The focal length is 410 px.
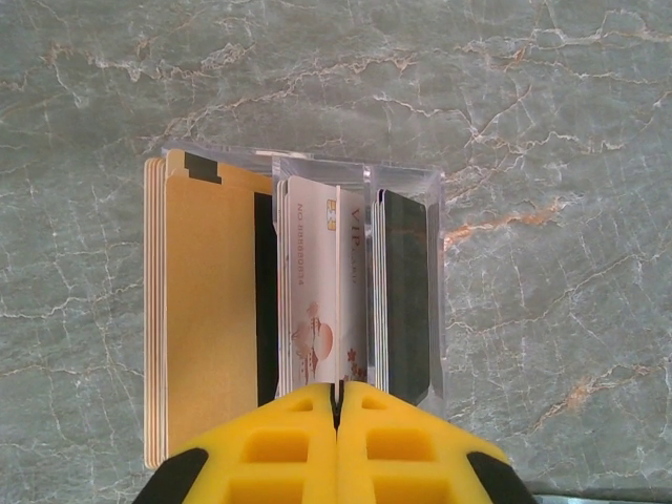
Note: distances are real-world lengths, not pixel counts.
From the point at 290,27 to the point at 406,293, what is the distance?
0.448ft

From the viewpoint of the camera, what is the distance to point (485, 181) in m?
0.21

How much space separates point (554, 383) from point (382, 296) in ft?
0.44

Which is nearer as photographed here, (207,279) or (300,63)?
(207,279)

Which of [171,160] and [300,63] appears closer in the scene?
[171,160]

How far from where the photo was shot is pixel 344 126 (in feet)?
0.65

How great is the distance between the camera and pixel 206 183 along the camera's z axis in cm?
12.0

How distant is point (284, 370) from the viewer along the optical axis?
0.13 meters

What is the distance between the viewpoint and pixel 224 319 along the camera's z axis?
12.2 centimetres

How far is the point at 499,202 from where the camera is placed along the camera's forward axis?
21.6 cm

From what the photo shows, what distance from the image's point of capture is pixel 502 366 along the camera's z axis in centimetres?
21.3

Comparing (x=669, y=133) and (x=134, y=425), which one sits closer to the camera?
(x=134, y=425)

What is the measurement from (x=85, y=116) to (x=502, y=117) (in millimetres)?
201

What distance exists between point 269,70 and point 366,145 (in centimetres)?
5.7

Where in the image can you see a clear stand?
(436, 284)

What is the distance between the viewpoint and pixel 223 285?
0.12 m

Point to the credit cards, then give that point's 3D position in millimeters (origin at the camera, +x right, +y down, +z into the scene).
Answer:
(326, 326), at (-2, 25, 144)

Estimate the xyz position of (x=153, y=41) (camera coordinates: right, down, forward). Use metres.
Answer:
(-0.078, -0.094, 0.181)

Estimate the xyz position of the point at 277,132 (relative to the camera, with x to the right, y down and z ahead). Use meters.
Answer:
(-0.025, -0.056, 0.192)
